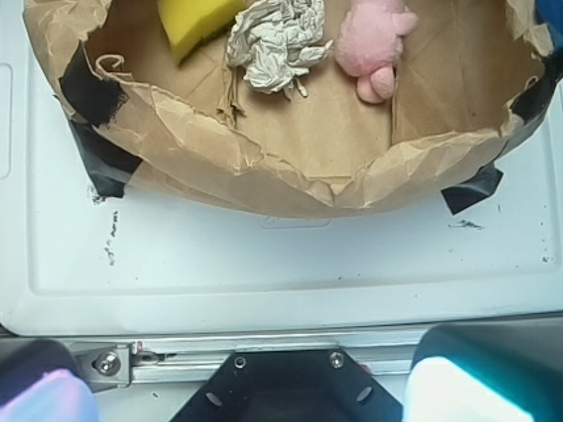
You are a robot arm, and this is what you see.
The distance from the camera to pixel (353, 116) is 29 centimetres.
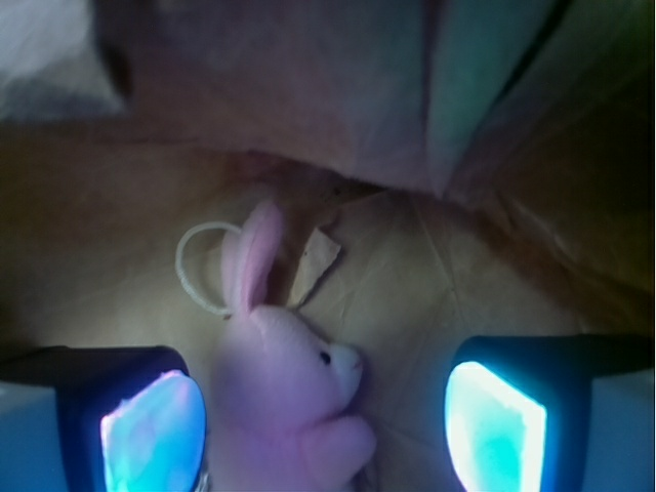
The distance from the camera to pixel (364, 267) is 12 centimetres.
